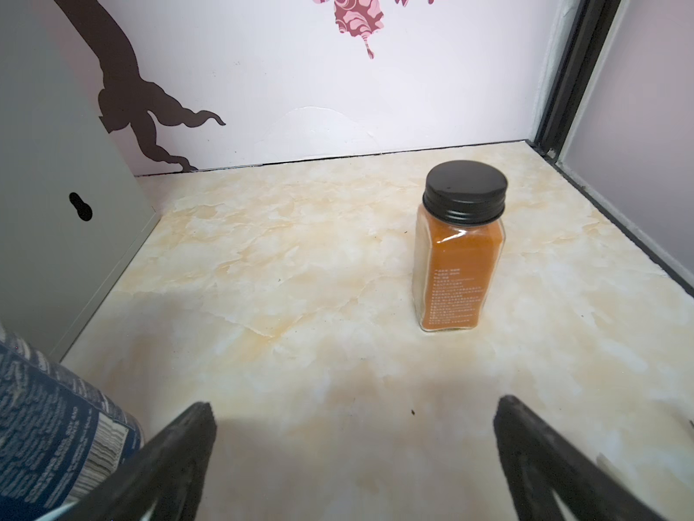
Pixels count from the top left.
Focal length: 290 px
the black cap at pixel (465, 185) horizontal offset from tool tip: Right 6 cm
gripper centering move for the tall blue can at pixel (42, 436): Left 13 cm, then down 3 cm
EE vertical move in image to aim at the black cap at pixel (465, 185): Up
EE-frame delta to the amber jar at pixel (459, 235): Right 6 cm, then up 2 cm, then forward 8 cm
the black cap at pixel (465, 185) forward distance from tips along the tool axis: 9 cm
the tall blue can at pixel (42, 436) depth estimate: 12 cm
